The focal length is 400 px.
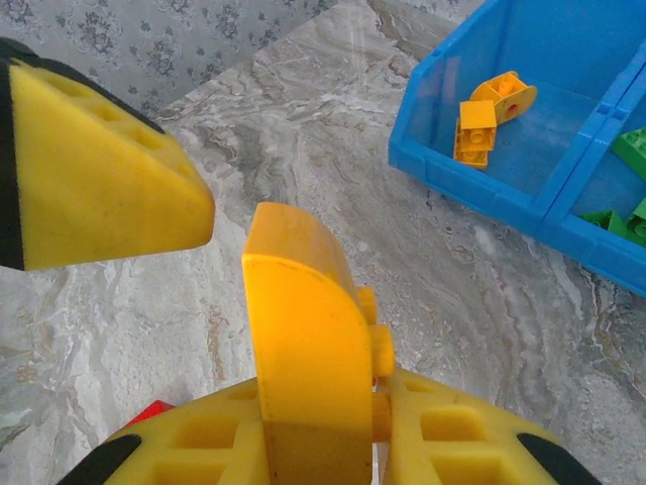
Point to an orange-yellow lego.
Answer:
(304, 345)

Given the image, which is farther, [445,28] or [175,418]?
[445,28]

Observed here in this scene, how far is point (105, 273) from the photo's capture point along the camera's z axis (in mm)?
407

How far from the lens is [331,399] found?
2.64 inches

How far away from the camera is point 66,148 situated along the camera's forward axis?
0.10 metres

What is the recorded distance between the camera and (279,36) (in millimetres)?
662

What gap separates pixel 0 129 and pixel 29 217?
0.079 feet

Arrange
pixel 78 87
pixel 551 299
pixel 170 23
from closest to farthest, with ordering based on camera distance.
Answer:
pixel 78 87
pixel 551 299
pixel 170 23

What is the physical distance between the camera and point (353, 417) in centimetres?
6.9

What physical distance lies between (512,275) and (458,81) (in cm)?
20.4

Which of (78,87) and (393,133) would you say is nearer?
(78,87)

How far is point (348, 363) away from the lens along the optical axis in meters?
0.07

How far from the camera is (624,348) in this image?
30.5 centimetres

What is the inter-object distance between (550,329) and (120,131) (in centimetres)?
33.7

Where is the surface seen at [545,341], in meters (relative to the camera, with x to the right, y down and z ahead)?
(0.178, 0.079, 0.315)

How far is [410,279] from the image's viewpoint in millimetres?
359

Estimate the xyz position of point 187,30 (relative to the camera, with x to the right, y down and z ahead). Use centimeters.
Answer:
(-19.6, -30.2, 55.7)

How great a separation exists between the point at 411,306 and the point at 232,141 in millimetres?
299
